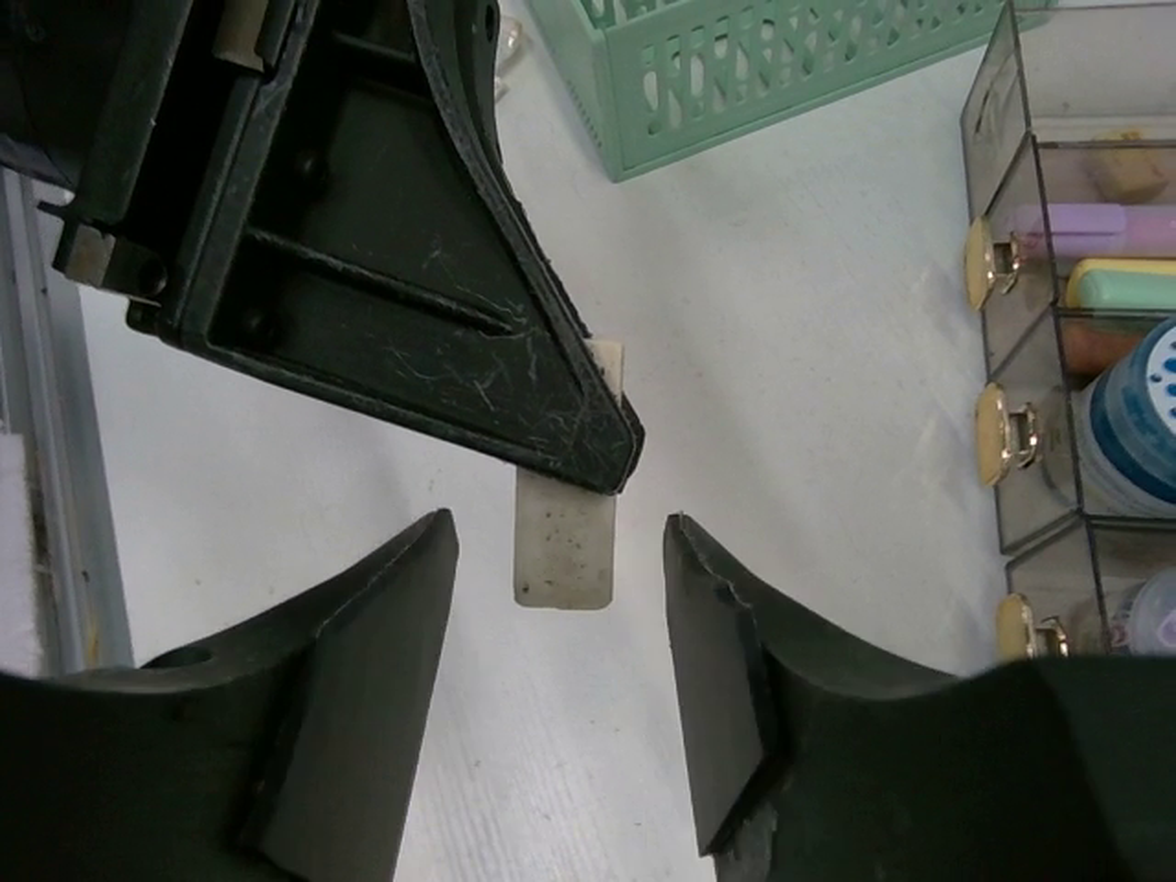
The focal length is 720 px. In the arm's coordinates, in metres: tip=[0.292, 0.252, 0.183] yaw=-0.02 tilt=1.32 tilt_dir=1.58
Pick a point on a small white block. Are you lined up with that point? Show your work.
Small white block: pixel (565, 537)
Where the gripper would land, going straight down: (558, 531)
Error right in the image ≈ 0.003 m
Error up in the image ≈ -0.004 m
Image right, in the arm's axes = (cos(yaw), sin(yaw)) = (cos(-0.02), sin(-0.02)) = (1.000, -0.020)
Image up, in the arm's axes = (-sin(yaw), cos(yaw)) = (0.020, 1.000)
Move = error right × image right + error up × image up = 0.003 × (1.000, -0.020) + (-0.004) × (0.020, 1.000) = (0.003, -0.004) m
Target = tip + move = (0.292, 0.252) + (0.003, -0.004) = (0.295, 0.248) m
Length of the move = √(0.003² + (-0.004)²) = 0.005 m
Lined up (within 0.02 m)? 0.005 < 0.02, so yes
